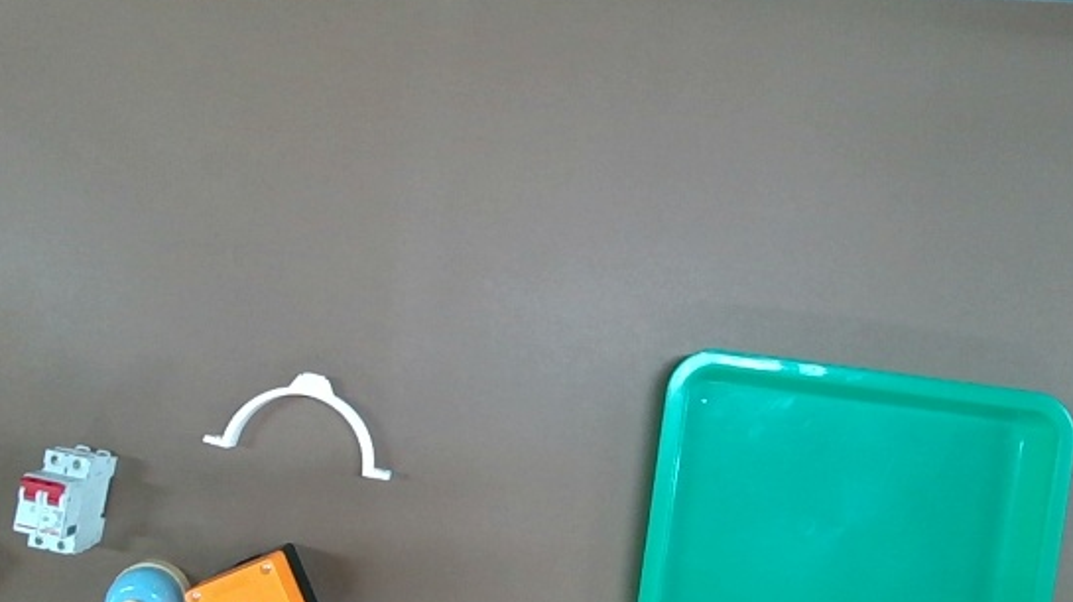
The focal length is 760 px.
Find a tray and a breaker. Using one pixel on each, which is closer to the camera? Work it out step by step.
Tray: at (857, 524), depth ≈ 63.1 cm
Breaker: at (60, 514), depth ≈ 56.4 cm
Depths: 56.4 < 63.1
Closer to the camera: breaker
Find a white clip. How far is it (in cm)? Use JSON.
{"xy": [310, 386], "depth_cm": 61.3}
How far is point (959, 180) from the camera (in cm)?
62.2
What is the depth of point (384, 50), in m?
0.616
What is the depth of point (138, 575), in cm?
60.6
